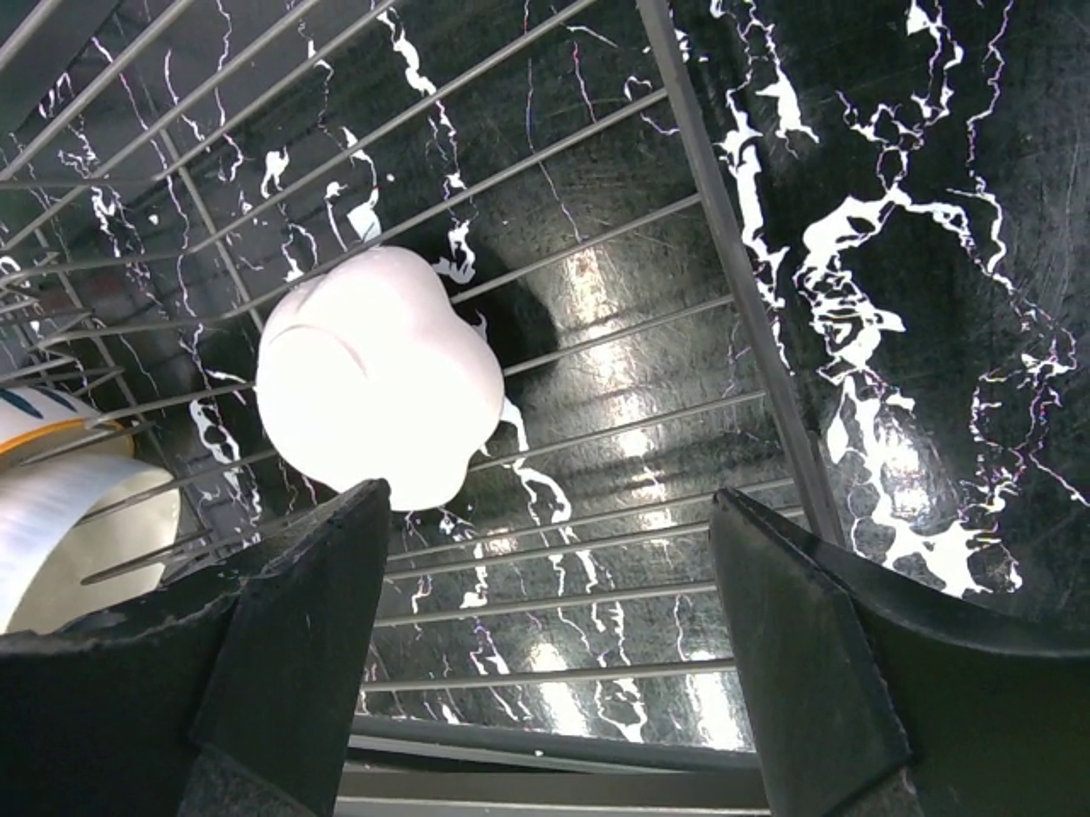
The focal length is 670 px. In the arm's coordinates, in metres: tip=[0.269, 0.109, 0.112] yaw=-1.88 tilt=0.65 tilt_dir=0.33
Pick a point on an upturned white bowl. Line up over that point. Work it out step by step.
Upturned white bowl: pixel (378, 377)
Spot straight below the gripper: (666, 377)
Gap right in the image ≈ -0.075 m
Gap up in the image ≈ 0.009 m
Image right, in the arm's axes = (cos(yaw), sin(yaw)) = (cos(-1.88), sin(-1.88)) = (-0.304, -0.953)
Image up, in the arm's axes = (-sin(yaw), cos(yaw)) = (0.953, -0.304)
Move = gap right × image right + gap up × image up = -0.075 × (-0.304, -0.953) + 0.009 × (0.953, -0.304) = (0.031, 0.069) m
Target = tip + move = (0.269, 0.109) + (0.031, 0.069) = (0.300, 0.178) m
Distance to move = √(0.031² + 0.069²) = 0.076 m
Already lined up (within 0.02 m)? 0.076 ≥ 0.02, so no
